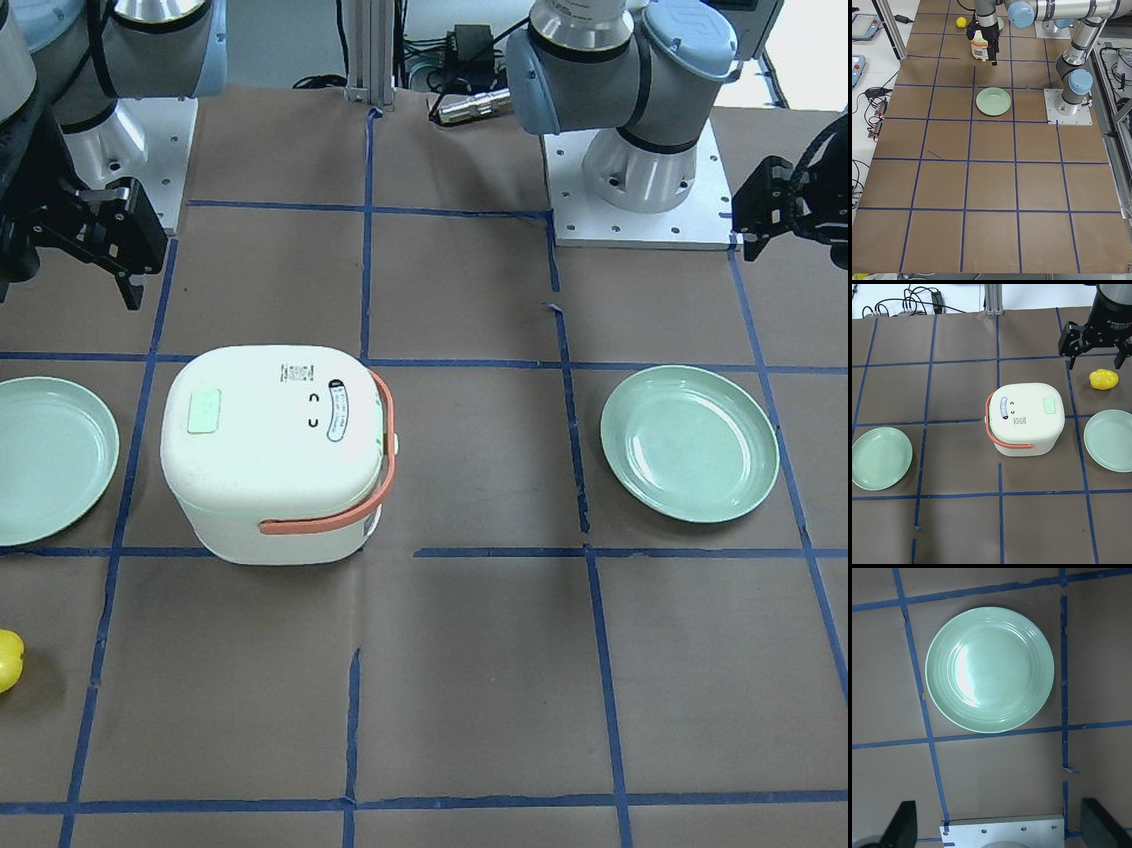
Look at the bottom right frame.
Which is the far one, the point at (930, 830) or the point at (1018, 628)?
the point at (930, 830)

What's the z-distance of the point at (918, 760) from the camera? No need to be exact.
approximately 20 inches

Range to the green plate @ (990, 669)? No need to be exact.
approximately 17 inches

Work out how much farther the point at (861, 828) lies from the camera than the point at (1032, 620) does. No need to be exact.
approximately 6 inches

